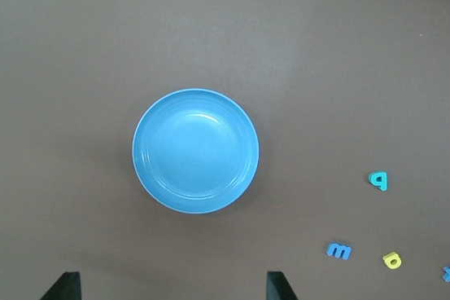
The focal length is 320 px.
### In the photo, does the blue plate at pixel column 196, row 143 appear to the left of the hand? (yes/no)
No

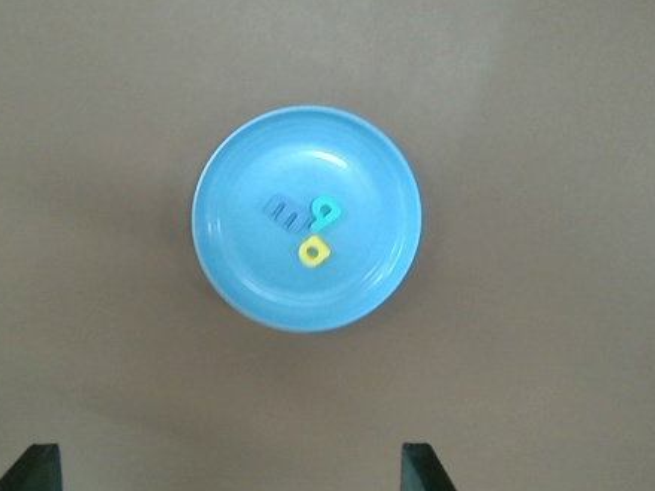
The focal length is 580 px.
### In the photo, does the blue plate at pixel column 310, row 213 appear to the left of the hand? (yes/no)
No

